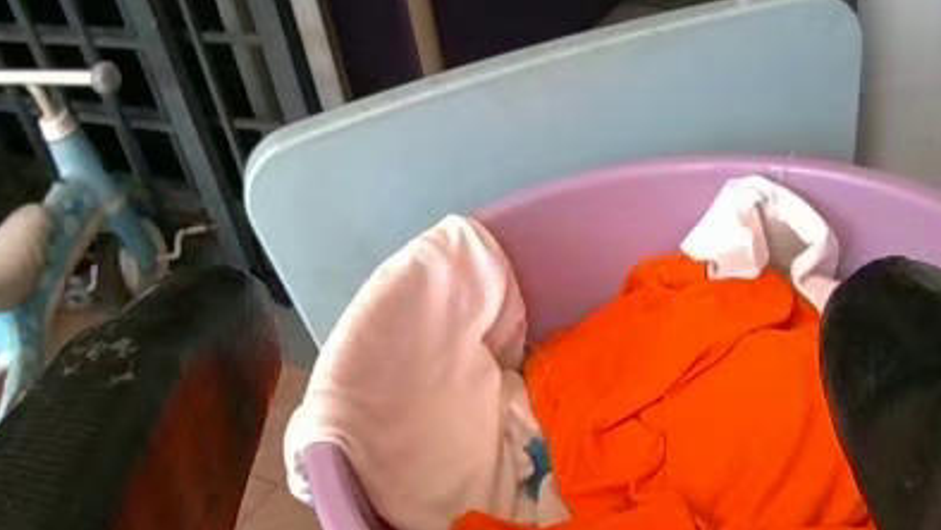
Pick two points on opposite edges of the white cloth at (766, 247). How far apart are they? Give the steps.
True size ≈ 5.1 cm
Edge pixels: (751, 277), (793, 194)
Apparent size = √((793 - 751)² + (277 - 194)²) = 93 px
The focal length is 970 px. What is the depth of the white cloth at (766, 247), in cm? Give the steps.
Distance from the camera = focal length · true size / apparent size = 970 · 5.1 / 93 = 53.2 cm
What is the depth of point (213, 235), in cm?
155.8
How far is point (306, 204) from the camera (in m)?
0.553
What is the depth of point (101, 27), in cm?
144.7
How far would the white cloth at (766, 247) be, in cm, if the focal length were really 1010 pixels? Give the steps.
Distance from the camera = focal length · true size / apparent size = 1010 · 5.1 / 93 = 55.4 cm
